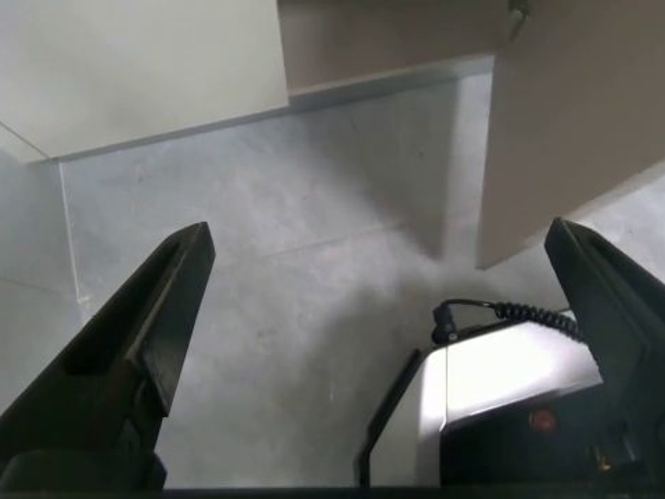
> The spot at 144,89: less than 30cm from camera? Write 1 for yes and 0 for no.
0
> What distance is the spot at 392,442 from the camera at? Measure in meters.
~0.538m
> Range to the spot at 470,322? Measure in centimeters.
~59.9cm
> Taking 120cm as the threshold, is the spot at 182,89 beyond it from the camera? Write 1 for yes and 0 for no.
0
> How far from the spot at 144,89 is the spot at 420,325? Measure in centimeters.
~58.8cm
